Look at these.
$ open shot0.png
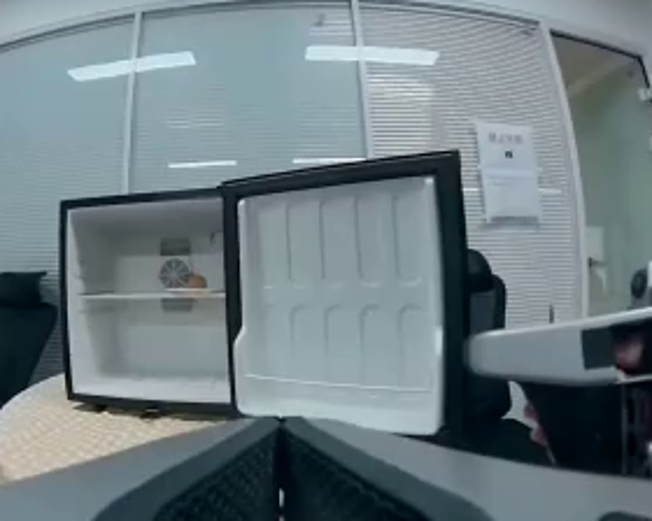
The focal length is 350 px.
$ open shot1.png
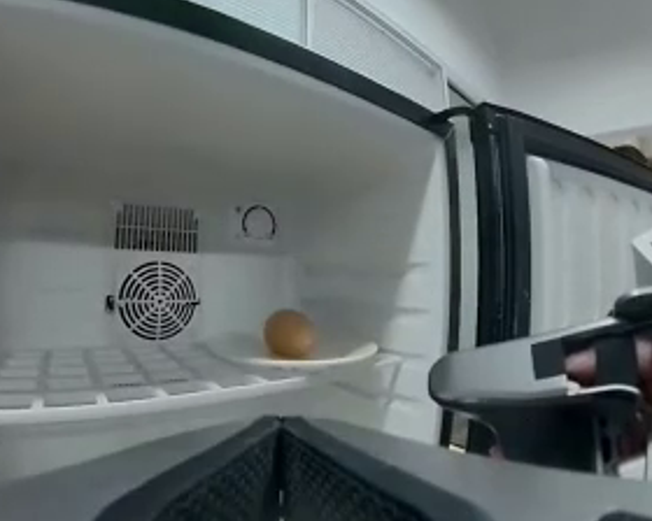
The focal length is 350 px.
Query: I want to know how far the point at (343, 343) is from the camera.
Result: 1.2 feet.
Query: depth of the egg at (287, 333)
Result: 1.0 feet.
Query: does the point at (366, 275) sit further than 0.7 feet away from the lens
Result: Yes.
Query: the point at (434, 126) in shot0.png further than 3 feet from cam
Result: Yes.
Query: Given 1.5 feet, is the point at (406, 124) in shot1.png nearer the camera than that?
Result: Yes.
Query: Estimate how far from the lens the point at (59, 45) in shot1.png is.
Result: 0.4 feet.
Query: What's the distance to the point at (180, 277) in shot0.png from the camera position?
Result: 2.8 feet.
